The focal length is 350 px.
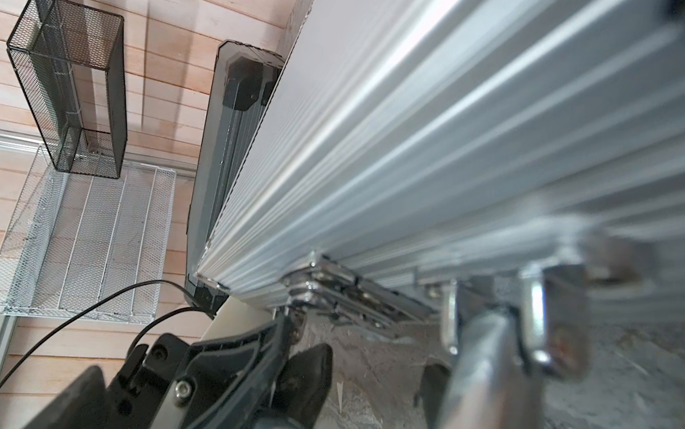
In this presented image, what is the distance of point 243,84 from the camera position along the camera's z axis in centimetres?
33.8

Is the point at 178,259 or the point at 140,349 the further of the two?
the point at 178,259

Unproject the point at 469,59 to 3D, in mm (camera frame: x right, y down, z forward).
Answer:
(14, -17, 44)

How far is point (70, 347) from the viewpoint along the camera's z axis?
0.654 m

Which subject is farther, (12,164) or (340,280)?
(12,164)

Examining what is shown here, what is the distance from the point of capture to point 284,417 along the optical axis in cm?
10.6

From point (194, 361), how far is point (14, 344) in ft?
2.560

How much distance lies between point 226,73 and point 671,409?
36.0 cm

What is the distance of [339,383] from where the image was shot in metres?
0.287

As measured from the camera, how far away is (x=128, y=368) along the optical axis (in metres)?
0.149

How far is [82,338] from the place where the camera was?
0.669 m

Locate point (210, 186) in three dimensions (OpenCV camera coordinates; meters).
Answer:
(-0.158, -0.031, 0.388)

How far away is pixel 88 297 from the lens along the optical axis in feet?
2.054

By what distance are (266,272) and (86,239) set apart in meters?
0.743

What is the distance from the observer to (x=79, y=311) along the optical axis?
2.005 feet

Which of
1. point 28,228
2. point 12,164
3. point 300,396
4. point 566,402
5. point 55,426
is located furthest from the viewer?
point 12,164

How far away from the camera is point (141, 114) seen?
712 millimetres

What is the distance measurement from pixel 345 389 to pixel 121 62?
584 millimetres

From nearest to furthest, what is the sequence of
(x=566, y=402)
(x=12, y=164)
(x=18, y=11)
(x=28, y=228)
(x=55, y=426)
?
(x=55, y=426), (x=566, y=402), (x=18, y=11), (x=28, y=228), (x=12, y=164)

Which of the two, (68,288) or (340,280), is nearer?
(340,280)

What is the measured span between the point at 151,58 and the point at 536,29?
0.718 metres

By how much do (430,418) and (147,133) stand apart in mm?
867

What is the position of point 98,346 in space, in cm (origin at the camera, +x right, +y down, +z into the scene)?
(-53.1, 27.1, 68.1)
